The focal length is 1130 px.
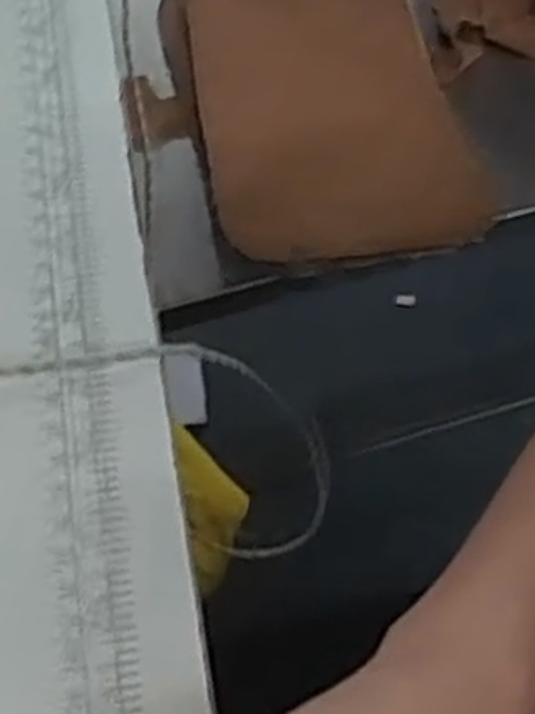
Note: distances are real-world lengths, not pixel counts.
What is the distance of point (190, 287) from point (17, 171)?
0.276 metres

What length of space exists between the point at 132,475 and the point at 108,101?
5.75 inches

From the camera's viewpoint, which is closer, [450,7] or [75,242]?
[75,242]

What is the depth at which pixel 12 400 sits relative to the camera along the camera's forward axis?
1.175 feet

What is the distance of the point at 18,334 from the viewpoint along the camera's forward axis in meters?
0.367

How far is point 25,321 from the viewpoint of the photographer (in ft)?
1.210

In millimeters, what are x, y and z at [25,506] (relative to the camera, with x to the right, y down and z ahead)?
(-72, 43, 345)

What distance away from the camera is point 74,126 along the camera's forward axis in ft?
1.333

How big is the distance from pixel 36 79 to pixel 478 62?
16.51 inches

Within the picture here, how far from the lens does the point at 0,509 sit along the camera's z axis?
343 millimetres

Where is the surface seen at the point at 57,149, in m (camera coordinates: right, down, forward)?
(-0.076, -0.076, 0.402)

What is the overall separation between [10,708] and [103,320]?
0.119 meters

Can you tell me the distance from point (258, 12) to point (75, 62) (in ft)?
1.054

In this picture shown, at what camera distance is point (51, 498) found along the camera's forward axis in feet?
1.135

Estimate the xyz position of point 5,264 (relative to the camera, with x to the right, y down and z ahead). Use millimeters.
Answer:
(-88, -31, 378)

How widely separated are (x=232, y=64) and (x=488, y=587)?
17.30 inches

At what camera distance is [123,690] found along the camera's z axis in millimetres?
326

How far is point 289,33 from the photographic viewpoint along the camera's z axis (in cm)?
71.7

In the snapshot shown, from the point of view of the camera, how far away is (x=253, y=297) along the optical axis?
68.2 cm
